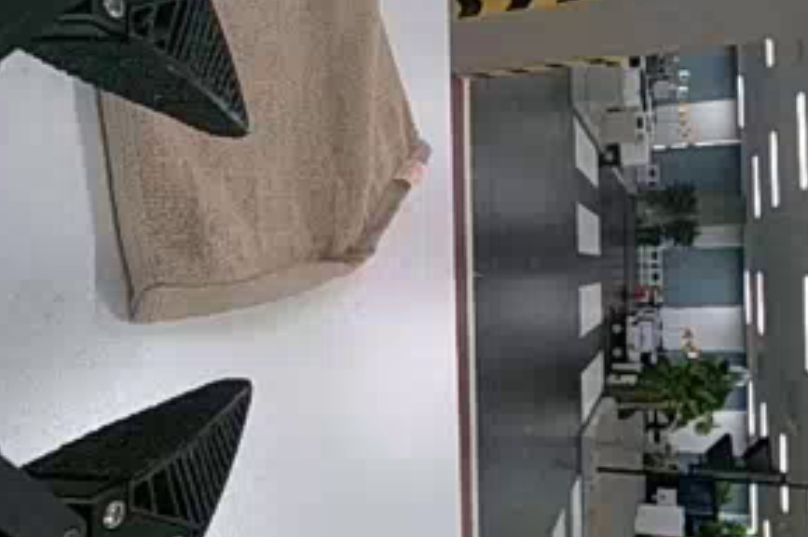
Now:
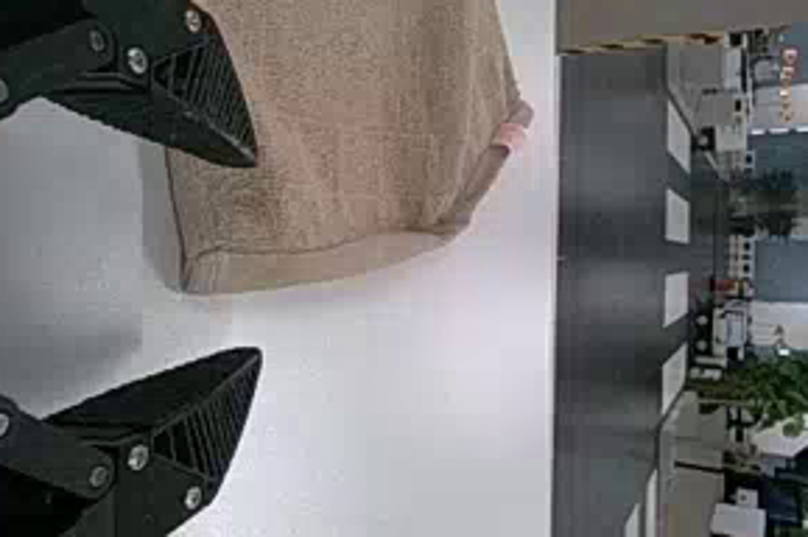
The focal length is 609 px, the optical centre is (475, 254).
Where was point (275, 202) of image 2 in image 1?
[206, 242]
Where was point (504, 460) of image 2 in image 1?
[418, 461]
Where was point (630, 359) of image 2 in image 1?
[551, 369]
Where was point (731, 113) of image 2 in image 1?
[633, 130]
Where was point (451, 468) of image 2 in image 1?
[369, 469]
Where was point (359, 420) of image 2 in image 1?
[283, 428]
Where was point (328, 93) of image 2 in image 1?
[247, 147]
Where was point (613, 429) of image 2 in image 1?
[536, 439]
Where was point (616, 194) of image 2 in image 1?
[528, 210]
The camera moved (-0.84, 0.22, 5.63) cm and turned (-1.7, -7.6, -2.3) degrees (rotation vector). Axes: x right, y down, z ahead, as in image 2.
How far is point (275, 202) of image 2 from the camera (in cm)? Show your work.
Match in image 1: (206, 242)
Lens distortion: small
Corrected for the turn = (206, 242) rotated by (1.7, 7.6, 2.3) degrees = (298, 216)
Disparity in x = 298 - 275 = 23 px
Pixels from centre = 298 - 475 = -177 px
Depth = (focal length * move right - pixels from centre * move ahead) / disparity = (609 * (-0.84) - (-177) * 5.63) / 23 = (-511.56 - (-996.51)) / 23 = 484.95 / 23 = 21.1 cm
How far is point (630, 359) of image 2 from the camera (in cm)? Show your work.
Match in image 1: (551, 369)
Lens distortion: small
Corrected for the turn = (551, 369) rotated by (1.7, 7.6, 2.3) degrees = (630, 358)
Disparity in y = 358 - 359 = -1 px, too small to triangulate
Estimated depth ~ 490.8 cm
